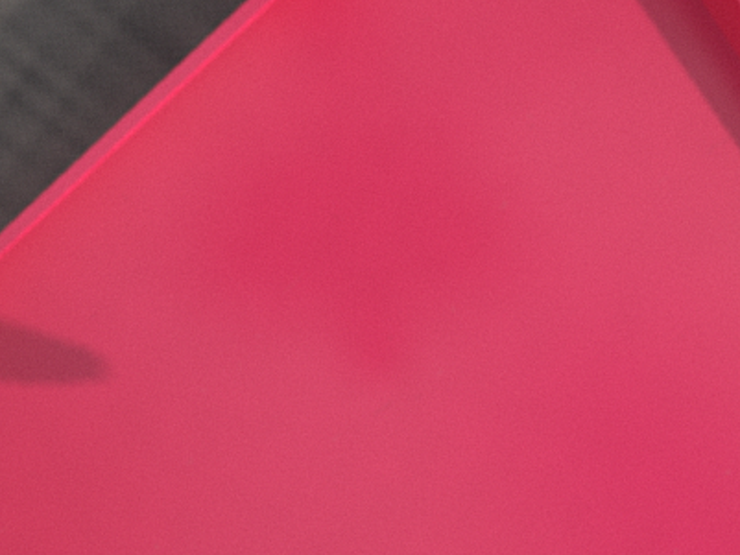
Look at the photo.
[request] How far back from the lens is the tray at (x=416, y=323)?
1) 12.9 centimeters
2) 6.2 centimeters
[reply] 1) 12.9 centimeters
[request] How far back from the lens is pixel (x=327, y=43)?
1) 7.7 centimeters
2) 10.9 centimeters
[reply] 2) 10.9 centimeters
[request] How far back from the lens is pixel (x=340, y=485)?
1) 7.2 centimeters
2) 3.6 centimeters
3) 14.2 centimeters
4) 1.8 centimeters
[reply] 3) 14.2 centimeters
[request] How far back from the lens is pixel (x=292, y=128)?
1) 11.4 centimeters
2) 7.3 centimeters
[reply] 1) 11.4 centimeters
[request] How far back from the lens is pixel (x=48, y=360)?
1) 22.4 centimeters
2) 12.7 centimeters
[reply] 2) 12.7 centimeters
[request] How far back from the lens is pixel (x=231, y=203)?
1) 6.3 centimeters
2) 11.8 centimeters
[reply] 2) 11.8 centimeters
